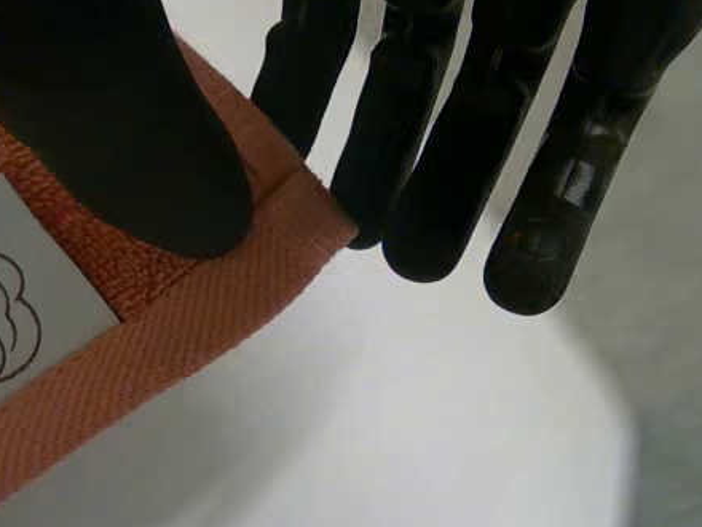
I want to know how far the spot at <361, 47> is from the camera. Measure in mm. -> 641 mm
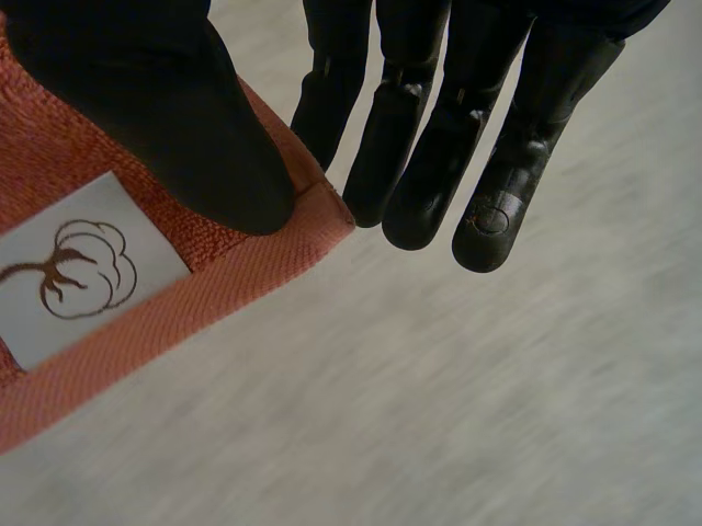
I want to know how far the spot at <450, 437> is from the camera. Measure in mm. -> 604 mm
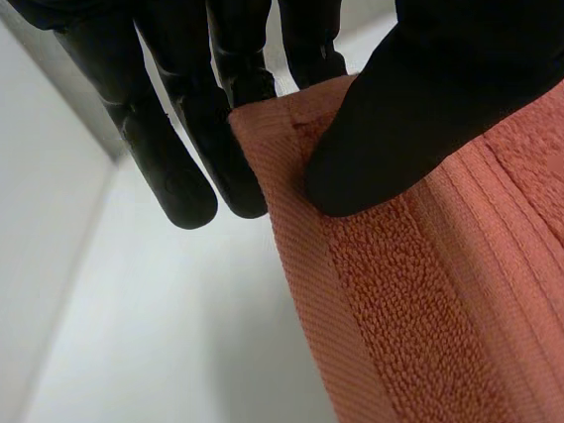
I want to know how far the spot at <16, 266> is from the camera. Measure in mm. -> 347 mm
